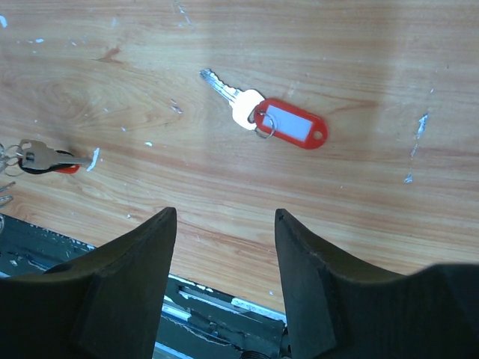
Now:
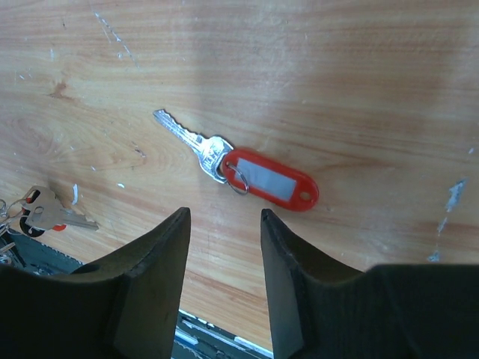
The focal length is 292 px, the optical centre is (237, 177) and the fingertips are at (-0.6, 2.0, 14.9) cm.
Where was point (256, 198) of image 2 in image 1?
[277, 141]
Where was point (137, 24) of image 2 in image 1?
[202, 1]
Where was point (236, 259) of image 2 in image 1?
[249, 207]
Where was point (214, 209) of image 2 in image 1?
[237, 158]
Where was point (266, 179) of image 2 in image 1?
[289, 124]
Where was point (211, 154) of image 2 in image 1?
[245, 106]
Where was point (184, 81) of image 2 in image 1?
[232, 45]
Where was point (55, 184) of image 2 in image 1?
[74, 150]
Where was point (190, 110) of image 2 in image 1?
[232, 69]
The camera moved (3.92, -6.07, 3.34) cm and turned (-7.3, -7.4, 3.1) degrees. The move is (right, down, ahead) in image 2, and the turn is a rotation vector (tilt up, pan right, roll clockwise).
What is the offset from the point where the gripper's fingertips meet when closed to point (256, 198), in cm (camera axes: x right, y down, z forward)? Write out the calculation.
In image 1: (277, 141)
Lens distortion: small
Without the rotation = (277, 141) rotated by (7.3, 7.4, -3.1) degrees = (315, 98)
Shift in y = 98 - 198 = -100 px
Pixels from centre = 98 - 177 = -79 px
Depth = (focal length × move down - pixels from centre × move ahead) / shift = (292 × (-6.07) - (-79) × 3.34) / (-100) = (-1772.44 - (-263.86)) / (-100) = -1508.58 / (-100) = 15.1 cm
Right of the camera = (x - centre x) × depth / focal length = (256 - 237) × 15.1 / 292 = 1.0 cm
Down from the camera = (y - centre y) × depth / focal length = (198 - 177) × 15.1 / 292 = 1.1 cm
Offset = (right, down, depth) - fingertips = (1.0, 1.1, 15.1) - (-0.6, 2.0, 14.9) = (1.6, -0.9, 0.2) cm
Between the fingers? maybe
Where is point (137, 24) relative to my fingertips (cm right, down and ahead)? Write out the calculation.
In image 1: (202, 1)
Lens distortion: small
Without the rotation = (202, 1) rotated by (7.3, 7.4, -3.1) degrees = (227, -51)
Shift in x = 227 - 137 = 90 px
Pixels from centre = 227 - 237 = -10 px
Depth = (focal length × move right - pixels from centre × move ahead) / shift = (292 × 3.92 - (-10) × 3.34) / 90 = (1144.64 - (-33.4)) / 90 = 1178.04 / 90 = 13.1 cm
Right of the camera = (x - centre x) × depth / focal length = (137 - 237) × 13.1 / 292 = -4.5 cm
Down from the camera = (y - centre y) × depth / focal length = (24 - 177) × 13.1 / 292 = -6.9 cm
Offset = (right, down, depth) - fingertips = (-4.5, -6.9, 13.1) - (-0.6, 2.0, 14.9) = (-3.9, -8.9, -1.8) cm
Between the fingers? no
